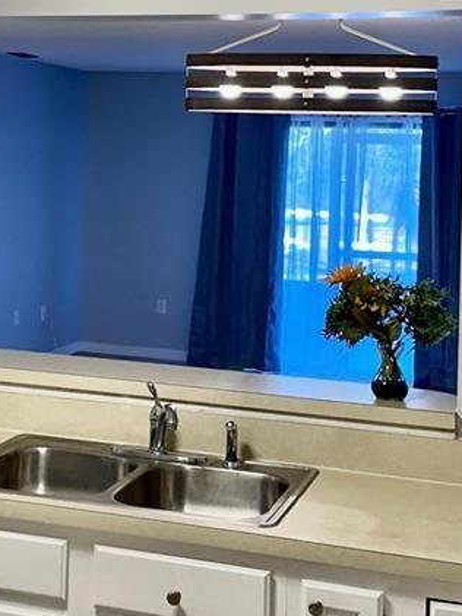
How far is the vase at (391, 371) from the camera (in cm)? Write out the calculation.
Endpoints: (389, 337), (389, 404)
Physical size: about 16.9 cm
Apparent size = 404 - 337 = 67 px
Focal length: about 1220 px
Depth = focal length * physical size / apparent size = 1220 * 16.9 / 67 = 307.7 cm
